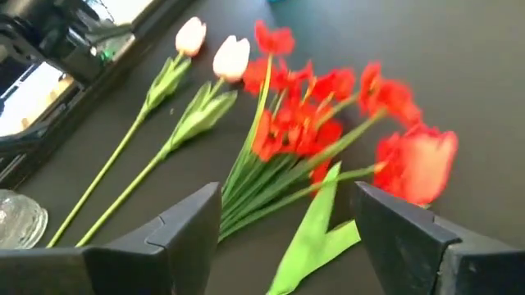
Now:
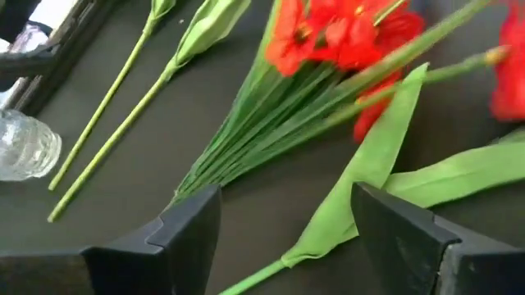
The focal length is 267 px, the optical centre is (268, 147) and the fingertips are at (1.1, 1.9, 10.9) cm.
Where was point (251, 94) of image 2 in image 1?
[240, 173]
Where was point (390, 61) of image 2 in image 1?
[325, 153]
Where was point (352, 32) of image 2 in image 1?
[302, 135]
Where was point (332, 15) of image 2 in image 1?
[292, 122]
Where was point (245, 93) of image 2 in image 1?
[237, 172]
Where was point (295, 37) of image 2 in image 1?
[270, 135]
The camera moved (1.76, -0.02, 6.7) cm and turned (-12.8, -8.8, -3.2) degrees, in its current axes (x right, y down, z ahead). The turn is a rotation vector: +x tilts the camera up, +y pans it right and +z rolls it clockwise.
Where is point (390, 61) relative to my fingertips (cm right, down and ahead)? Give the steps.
Same point in image 1: (325, 153)
Lens distortion: small
With the camera's turn undone = (325, 153) rotated by (12.8, 8.8, 3.2) degrees = (373, 96)
Parallax in y = 96 - 61 = 35 px
Pixels from centre = 96 - 147 = -51 px
Depth = (focal length * move down - pixels from centre * move ahead) / parallax = (267 * (-0.02) - (-51) * 6.7) / 35 = (-5.34 - (-341.7)) / 35 = 336.36 / 35 = 9.6 cm
Right of the camera = (x - centre x) * depth / focal length = (390 - 268) * 9.6 / 267 = 4.4 cm
Down from the camera = (y - centre y) * depth / focal length = (61 - 147) * 9.6 / 267 = -3.1 cm
Offset = (right, down, depth) - fingertips = (4.4, -3.1, 9.6) - (1.1, 1.9, 10.9) = (3.3, -5.0, -1.3) cm
Between the fingers? no
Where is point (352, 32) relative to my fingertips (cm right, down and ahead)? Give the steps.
Same point in image 1: (302, 135)
Lens distortion: small
With the camera's turn undone = (302, 135) rotated by (12.8, 8.8, 3.2) degrees = (349, 75)
Parallax in y = 75 - 32 = 43 px
Pixels from centre = 75 - 147 = -72 px
Depth = (focal length * move down - pixels from centre * move ahead) / parallax = (267 * (-0.02) - (-72) * 6.7) / 43 = (-5.34 - (-482.4)) / 43 = 477.06 / 43 = 11.1 cm
Right of the camera = (x - centre x) * depth / focal length = (352 - 268) * 11.1 / 267 = 3.5 cm
Down from the camera = (y - centre y) * depth / focal length = (32 - 147) * 11.1 / 267 = -4.8 cm
Offset = (right, down, depth) - fingertips = (3.5, -4.8, 11.1) - (1.1, 1.9, 10.9) = (2.4, -6.7, 0.2) cm
Between the fingers? no
